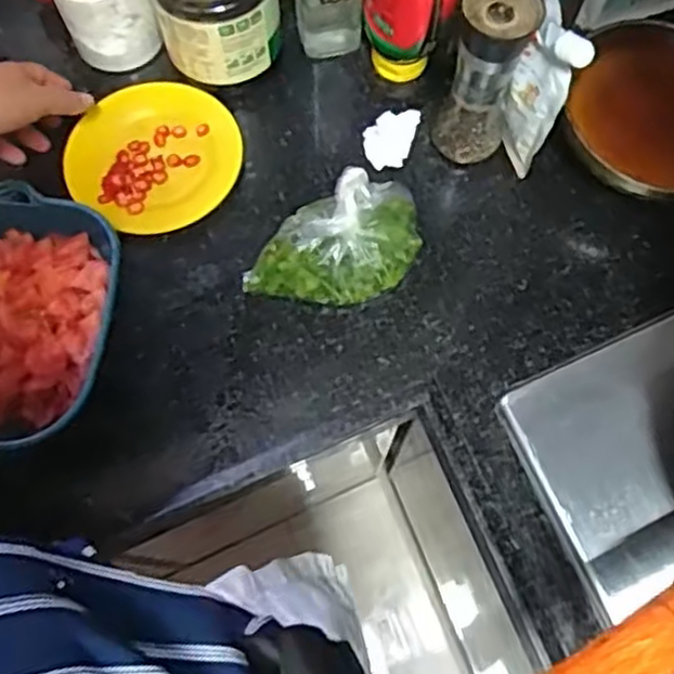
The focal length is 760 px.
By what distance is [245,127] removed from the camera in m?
0.692

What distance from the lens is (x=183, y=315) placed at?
627mm

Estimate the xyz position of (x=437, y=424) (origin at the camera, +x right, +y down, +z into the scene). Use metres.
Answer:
(0.078, 0.063, 0.604)

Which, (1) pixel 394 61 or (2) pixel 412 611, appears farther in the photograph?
(2) pixel 412 611

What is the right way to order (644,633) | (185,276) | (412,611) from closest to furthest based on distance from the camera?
1. (644,633)
2. (185,276)
3. (412,611)

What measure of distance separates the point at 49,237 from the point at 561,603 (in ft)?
1.493

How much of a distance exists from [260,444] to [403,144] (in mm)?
274

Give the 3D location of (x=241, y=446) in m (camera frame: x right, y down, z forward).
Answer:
(-0.070, 0.077, 0.601)

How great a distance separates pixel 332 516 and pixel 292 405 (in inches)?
30.88

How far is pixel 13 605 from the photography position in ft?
0.878

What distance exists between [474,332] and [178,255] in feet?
0.830

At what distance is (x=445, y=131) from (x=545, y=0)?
168 mm

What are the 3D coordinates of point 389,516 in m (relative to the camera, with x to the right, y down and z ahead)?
(0.090, 0.284, 1.335)

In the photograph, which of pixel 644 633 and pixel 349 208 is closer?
pixel 644 633

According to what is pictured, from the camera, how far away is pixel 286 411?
61.0cm

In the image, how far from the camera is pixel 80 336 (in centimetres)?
56.8

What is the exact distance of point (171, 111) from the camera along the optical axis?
0.669 m

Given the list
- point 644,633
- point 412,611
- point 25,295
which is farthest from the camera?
point 412,611

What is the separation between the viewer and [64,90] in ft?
2.031

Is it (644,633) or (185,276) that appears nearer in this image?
(644,633)

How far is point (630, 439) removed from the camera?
576 millimetres

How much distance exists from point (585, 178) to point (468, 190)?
4.34 inches

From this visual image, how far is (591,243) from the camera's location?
0.647 meters
